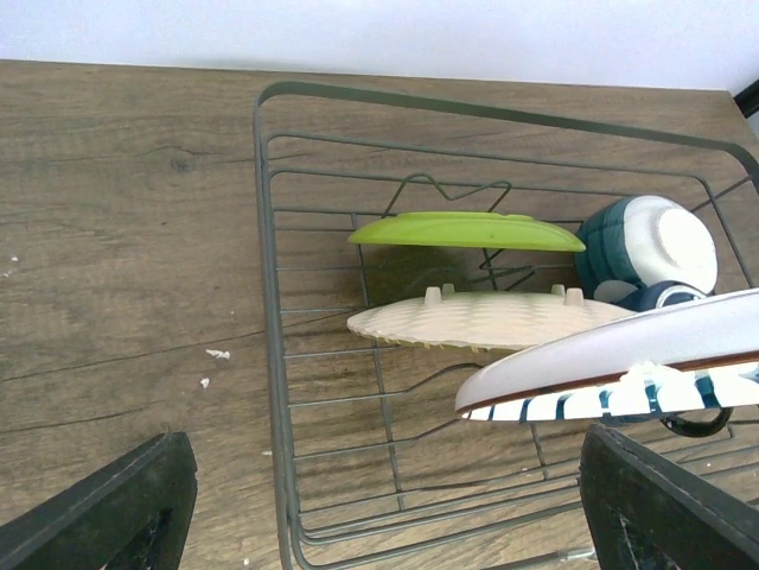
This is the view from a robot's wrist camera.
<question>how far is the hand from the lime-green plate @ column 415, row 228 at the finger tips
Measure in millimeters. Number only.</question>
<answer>171</answer>
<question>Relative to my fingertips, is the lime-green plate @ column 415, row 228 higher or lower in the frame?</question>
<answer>higher</answer>
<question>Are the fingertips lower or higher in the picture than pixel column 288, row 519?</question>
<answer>higher</answer>
